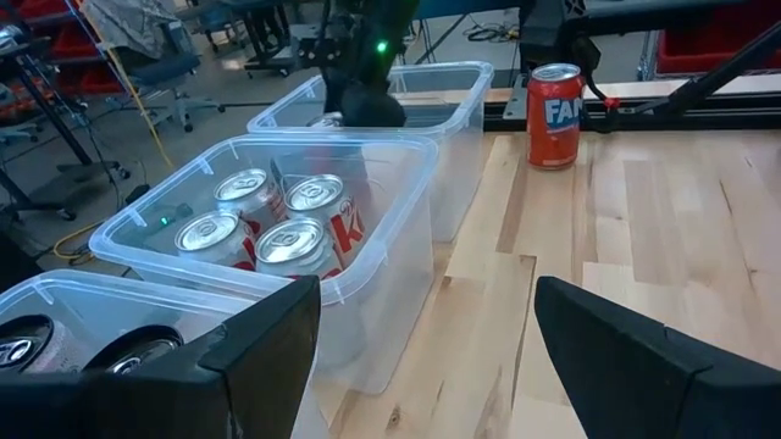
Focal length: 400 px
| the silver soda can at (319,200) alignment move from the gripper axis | Left by 0.076 metres, down by 0.043 metres |
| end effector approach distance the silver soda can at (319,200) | 0.232 metres |
